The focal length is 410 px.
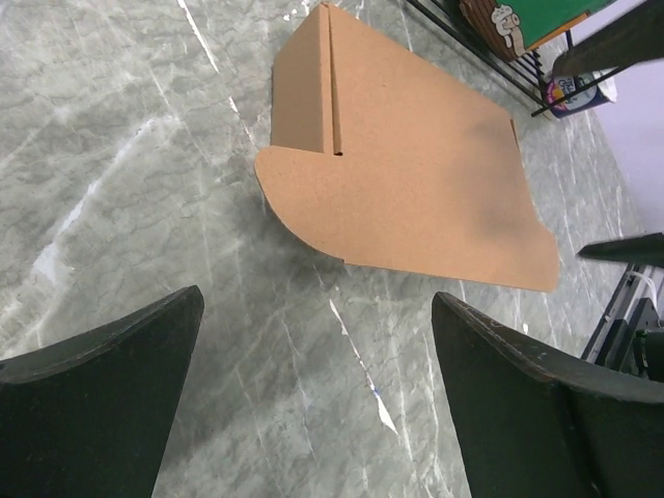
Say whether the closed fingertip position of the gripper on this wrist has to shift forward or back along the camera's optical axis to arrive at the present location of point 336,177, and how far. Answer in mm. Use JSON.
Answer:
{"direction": "forward", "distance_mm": 26}

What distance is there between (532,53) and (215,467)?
537mm

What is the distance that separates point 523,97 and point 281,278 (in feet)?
1.28

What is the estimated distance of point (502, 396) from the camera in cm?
8.8

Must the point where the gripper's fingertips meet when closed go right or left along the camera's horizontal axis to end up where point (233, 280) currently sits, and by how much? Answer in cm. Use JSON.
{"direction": "left", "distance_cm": 4.1}

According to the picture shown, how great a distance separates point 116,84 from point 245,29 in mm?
90

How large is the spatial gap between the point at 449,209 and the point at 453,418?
0.406 ft

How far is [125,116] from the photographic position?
185 millimetres

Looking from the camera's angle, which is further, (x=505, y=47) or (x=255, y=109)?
(x=505, y=47)

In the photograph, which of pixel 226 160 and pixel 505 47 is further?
pixel 505 47

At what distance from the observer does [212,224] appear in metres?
0.20

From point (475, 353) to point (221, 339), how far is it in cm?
12.2

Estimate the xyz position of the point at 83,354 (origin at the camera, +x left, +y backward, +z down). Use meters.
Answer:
(0.053, -0.086, 0.022)

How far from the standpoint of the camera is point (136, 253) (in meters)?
0.17

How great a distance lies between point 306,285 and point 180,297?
97 millimetres

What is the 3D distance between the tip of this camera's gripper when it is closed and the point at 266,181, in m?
0.05

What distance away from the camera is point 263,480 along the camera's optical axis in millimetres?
185

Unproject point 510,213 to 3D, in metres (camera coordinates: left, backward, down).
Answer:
(-0.116, -0.261, -0.025)

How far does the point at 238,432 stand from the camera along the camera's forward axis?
18.3 cm

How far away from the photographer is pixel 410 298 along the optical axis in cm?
27.0

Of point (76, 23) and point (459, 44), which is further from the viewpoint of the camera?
point (459, 44)

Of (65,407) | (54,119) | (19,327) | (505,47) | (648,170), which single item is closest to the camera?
(65,407)

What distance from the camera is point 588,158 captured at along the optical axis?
538 millimetres

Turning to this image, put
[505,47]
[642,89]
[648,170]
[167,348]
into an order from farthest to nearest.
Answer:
[648,170]
[642,89]
[505,47]
[167,348]

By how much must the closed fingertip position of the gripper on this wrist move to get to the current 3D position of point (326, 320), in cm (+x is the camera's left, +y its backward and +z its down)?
(-0.3, -7.6, 2.0)

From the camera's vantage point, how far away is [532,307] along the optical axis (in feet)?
1.19

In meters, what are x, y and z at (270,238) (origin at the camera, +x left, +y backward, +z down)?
(0.032, -0.216, -0.007)
